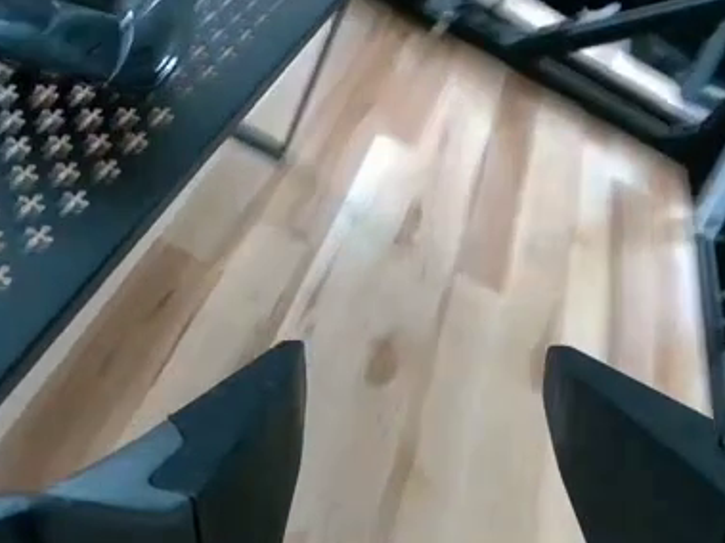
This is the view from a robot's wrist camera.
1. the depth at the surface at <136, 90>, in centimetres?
21 centimetres
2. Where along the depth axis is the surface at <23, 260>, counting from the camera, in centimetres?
16 centimetres
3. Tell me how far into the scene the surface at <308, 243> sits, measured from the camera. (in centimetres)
41 centimetres
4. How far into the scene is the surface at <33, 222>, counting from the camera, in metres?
0.17 metres
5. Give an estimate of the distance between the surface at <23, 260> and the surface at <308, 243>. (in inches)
10 inches
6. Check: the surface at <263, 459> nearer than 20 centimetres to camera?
Yes
